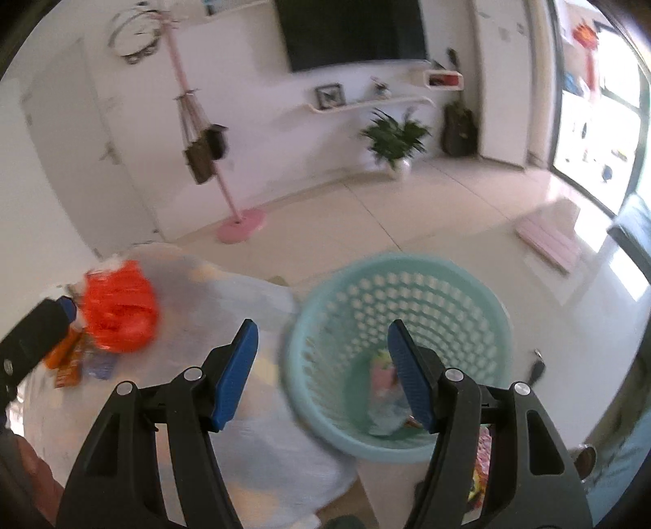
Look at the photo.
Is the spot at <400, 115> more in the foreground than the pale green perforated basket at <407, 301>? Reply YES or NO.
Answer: NO.
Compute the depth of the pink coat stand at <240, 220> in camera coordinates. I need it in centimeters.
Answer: Estimated at 166.1 cm.
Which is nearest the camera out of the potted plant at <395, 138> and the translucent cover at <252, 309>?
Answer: Closer: the translucent cover
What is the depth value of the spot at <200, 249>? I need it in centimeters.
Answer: I'd say 160.0 cm.
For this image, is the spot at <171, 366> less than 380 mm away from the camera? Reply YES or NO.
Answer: YES.
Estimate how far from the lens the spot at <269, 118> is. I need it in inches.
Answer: That's 56.7 in.
